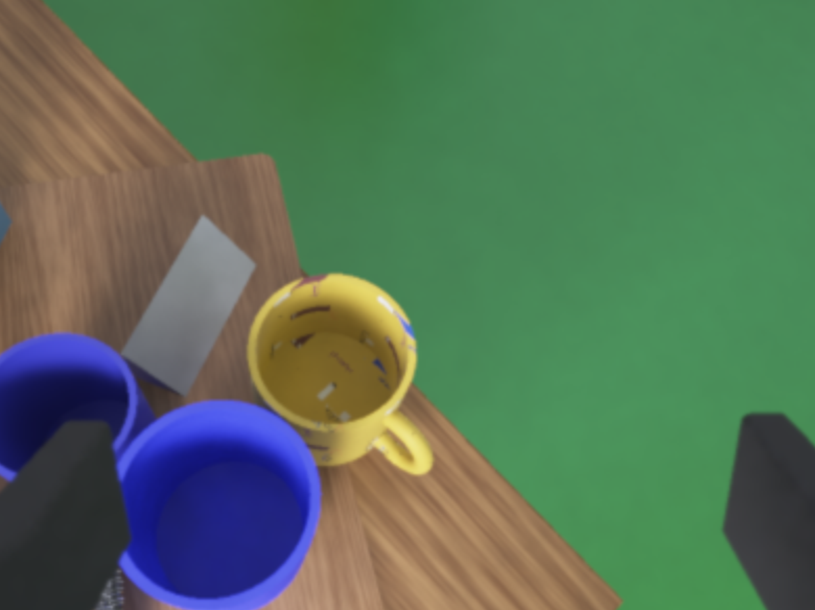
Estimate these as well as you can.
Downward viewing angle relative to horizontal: 65 deg
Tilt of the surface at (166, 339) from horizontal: 50 deg
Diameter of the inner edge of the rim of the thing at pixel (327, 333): 3 inches
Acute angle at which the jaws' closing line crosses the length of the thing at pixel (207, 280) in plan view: 69 deg
